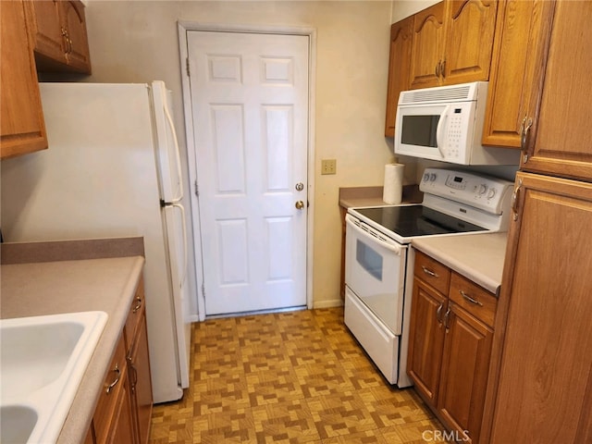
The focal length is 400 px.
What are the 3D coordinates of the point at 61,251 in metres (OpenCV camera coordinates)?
(-1.06, 0.13, 1.82)

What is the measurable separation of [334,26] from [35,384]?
2.67 meters

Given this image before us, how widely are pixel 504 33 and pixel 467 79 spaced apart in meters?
0.28

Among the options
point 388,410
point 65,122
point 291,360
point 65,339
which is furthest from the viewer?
point 291,360

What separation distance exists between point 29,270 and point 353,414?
1701mm

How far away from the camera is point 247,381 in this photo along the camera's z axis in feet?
7.84

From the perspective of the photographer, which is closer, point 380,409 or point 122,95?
point 122,95

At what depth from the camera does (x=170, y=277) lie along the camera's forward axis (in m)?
2.08

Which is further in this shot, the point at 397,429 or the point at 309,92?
the point at 309,92

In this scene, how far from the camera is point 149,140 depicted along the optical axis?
6.00ft

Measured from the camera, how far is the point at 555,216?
3.69 ft

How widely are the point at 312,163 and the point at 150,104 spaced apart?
141cm

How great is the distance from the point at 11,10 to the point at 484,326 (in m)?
2.02

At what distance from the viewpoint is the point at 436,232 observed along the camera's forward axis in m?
2.18

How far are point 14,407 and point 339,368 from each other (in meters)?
1.91

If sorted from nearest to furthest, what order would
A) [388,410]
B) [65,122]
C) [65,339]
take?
[65,339] → [65,122] → [388,410]

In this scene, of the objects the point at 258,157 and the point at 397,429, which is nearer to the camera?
the point at 397,429

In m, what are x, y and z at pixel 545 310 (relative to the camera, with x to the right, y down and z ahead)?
(0.74, 0.26, 1.19)

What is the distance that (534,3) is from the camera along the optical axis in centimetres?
163

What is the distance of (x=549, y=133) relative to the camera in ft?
3.70

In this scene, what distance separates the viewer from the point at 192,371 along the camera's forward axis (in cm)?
248

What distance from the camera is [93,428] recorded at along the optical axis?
1.04 meters

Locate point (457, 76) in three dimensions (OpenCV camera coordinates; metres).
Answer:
(0.86, -0.77, 2.13)
